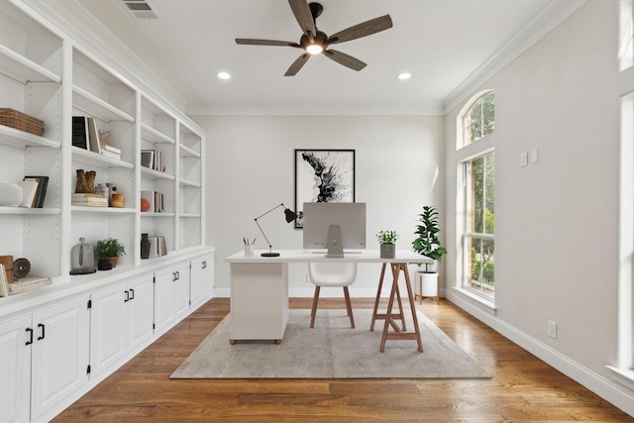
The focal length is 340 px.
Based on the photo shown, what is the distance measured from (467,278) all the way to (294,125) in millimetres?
3147

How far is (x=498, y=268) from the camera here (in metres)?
3.49

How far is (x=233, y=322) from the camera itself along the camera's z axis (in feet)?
9.89

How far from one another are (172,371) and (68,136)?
5.86 ft

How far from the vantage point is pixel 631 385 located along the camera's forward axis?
1.94 m

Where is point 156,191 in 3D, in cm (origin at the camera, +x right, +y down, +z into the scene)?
(-175, -22, 371)

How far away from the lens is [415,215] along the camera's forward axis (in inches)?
195

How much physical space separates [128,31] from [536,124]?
11.6 ft

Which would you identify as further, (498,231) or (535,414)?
(498,231)

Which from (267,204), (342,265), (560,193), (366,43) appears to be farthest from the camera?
(267,204)

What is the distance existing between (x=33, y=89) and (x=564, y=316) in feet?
13.0

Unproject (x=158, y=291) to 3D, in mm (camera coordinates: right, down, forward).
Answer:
(-1489, 756, 3221)

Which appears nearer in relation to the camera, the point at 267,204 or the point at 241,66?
the point at 241,66

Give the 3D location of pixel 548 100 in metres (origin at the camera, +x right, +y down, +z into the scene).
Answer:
(1.83, -0.88, 2.70)

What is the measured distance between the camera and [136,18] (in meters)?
2.74

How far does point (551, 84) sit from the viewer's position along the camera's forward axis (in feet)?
8.78

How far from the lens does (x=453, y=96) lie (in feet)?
14.9

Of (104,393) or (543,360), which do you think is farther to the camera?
(543,360)

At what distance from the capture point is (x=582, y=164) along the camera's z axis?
234 cm

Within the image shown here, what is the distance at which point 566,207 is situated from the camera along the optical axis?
98.7 inches

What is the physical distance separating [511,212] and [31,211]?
3714 millimetres

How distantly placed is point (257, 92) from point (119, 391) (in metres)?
3.54

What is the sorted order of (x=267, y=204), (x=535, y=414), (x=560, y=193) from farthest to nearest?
(x=267, y=204) > (x=560, y=193) > (x=535, y=414)
